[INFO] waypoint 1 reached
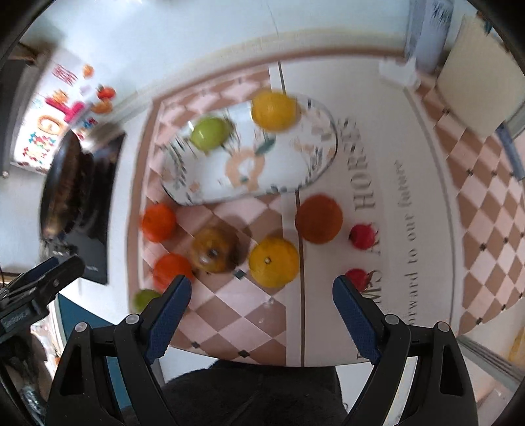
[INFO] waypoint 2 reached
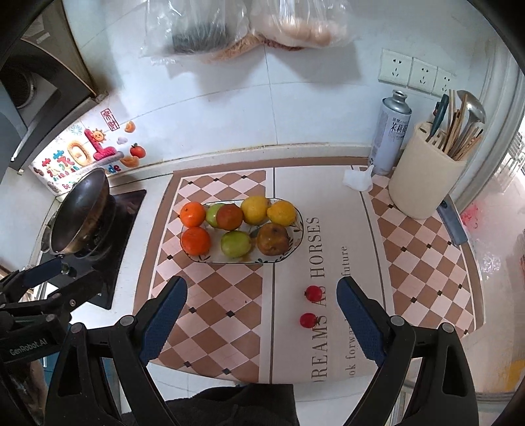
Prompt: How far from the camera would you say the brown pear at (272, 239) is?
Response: about 36.7 centimeters

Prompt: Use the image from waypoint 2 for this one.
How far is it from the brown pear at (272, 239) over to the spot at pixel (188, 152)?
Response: about 40.1 centimeters

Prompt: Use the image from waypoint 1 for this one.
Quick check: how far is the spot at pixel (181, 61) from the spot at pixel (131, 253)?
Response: about 42.7 centimeters

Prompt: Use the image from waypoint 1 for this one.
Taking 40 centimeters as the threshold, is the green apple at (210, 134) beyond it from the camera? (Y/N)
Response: N

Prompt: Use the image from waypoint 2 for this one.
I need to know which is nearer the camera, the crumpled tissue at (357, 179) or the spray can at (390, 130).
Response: the spray can

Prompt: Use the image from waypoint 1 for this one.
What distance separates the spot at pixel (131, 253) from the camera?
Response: about 33.9 centimeters

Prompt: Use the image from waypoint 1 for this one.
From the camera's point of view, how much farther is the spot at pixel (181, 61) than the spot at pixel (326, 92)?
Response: about 4.4 centimeters

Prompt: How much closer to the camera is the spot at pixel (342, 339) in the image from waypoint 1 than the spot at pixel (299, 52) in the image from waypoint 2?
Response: 9.6 centimeters

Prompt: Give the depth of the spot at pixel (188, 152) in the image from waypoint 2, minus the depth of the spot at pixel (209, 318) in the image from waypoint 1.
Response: 29.8 centimeters

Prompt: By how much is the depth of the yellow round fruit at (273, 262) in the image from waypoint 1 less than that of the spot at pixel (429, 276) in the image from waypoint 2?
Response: 12.8 centimeters

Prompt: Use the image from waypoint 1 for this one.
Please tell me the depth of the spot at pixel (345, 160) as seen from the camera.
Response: about 25.2 centimeters

